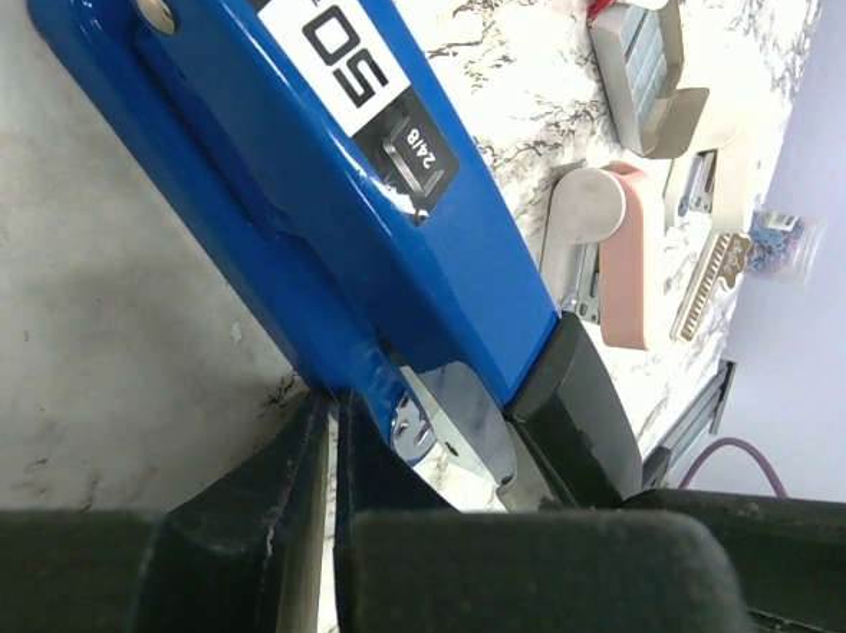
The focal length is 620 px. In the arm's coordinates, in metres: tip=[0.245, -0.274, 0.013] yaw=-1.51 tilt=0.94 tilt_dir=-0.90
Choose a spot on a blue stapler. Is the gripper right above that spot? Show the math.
Blue stapler: at (260, 85)
Where the gripper would land: (331, 404)
Offset right in the image ≈ -0.043 m
Offset up in the image ≈ 0.073 m
Image right, in the arm's axes = (cos(yaw), sin(yaw)) = (cos(-1.51), sin(-1.51)) = (0.061, -0.998)
Image up, in the arm's axes = (-sin(yaw), cos(yaw)) = (0.998, 0.061)
Move = offset right * image right + offset up * image up = -0.043 * (0.061, -0.998) + 0.073 * (0.998, 0.061) = (0.070, 0.047) m
New position = tip + move = (0.245, -0.274) + (0.070, 0.047) = (0.315, -0.227) m
Distance to move = sqrt(0.070^2 + 0.047^2) = 0.084 m
Lined up (within 0.02 m)? 0.084 >= 0.02, so no
